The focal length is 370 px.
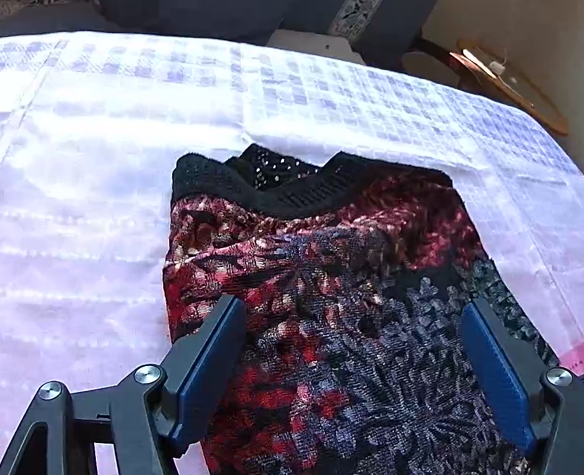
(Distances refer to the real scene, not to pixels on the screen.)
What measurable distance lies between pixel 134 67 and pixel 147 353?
0.660ft

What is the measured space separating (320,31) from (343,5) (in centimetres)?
10.8

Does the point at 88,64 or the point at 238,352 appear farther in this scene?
the point at 88,64

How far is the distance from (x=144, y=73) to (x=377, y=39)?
1053 millimetres

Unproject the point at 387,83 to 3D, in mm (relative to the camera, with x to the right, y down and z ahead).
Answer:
(100, -166, 359)

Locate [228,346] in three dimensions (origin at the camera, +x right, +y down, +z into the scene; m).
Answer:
(-0.019, 0.032, 0.102)

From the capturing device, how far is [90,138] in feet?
0.60

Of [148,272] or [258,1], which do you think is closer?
[148,272]

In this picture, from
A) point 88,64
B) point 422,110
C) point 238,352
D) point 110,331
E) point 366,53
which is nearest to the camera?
point 238,352

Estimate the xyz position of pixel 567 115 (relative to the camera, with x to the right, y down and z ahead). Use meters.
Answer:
(1.174, -0.517, 1.177)

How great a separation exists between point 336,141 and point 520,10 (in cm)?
167.1

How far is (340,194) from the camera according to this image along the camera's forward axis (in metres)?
0.21

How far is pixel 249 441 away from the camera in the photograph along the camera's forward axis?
103mm

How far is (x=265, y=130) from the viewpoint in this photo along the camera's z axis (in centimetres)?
24.1

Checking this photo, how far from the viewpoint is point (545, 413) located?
0.06 m

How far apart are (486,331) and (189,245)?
0.377 ft

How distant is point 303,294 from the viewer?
0.14m

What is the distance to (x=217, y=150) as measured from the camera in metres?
0.21

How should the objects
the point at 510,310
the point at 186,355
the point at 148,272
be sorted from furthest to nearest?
the point at 510,310 > the point at 148,272 > the point at 186,355

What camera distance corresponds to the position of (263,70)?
0.932ft

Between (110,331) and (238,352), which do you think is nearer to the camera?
(238,352)

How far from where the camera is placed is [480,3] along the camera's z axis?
115.3 centimetres
